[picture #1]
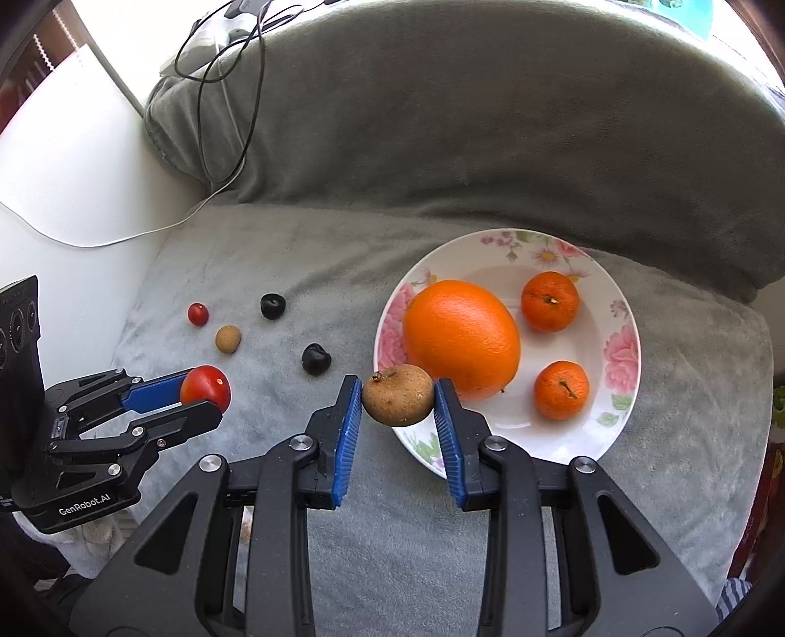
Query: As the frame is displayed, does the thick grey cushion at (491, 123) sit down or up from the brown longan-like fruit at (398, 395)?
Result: up
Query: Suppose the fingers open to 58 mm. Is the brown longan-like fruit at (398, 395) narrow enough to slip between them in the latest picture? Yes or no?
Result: Yes
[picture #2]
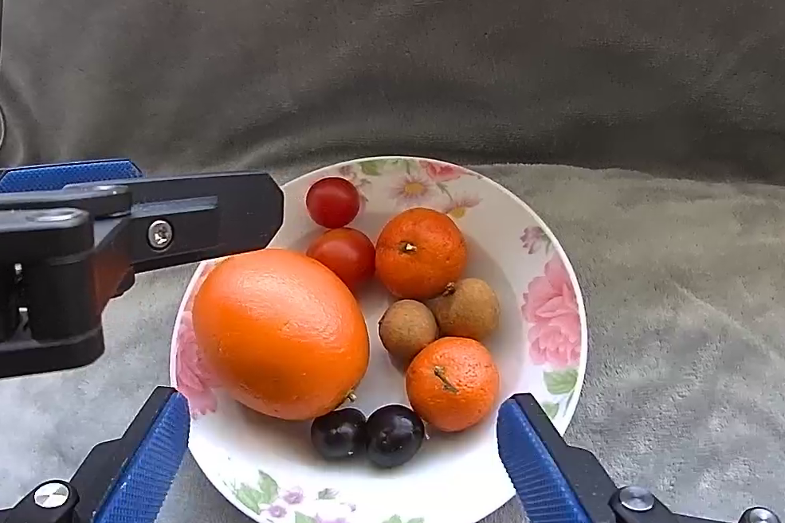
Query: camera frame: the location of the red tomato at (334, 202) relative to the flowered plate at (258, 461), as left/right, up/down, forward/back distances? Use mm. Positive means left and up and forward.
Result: [-31, 111, 37]
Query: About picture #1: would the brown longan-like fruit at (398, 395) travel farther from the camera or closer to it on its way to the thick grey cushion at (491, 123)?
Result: farther
